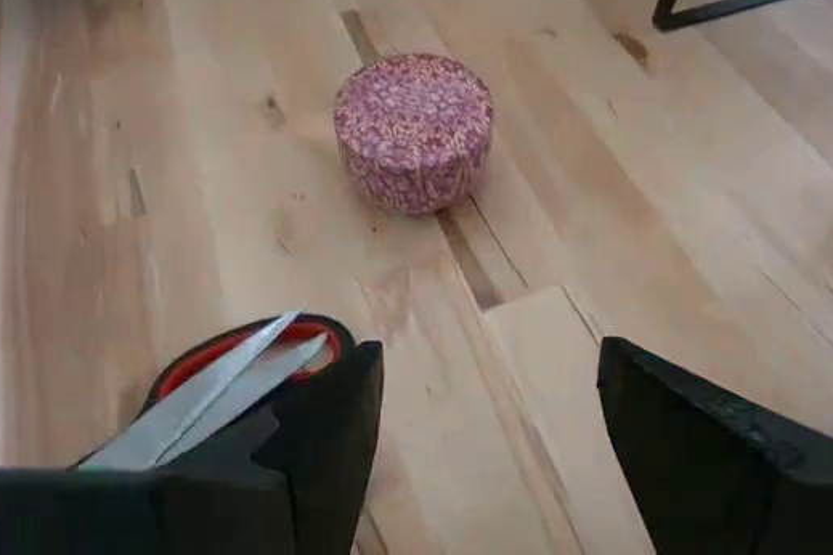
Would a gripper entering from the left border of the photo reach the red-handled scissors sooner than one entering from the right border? Yes.
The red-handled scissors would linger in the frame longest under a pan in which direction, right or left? Left.
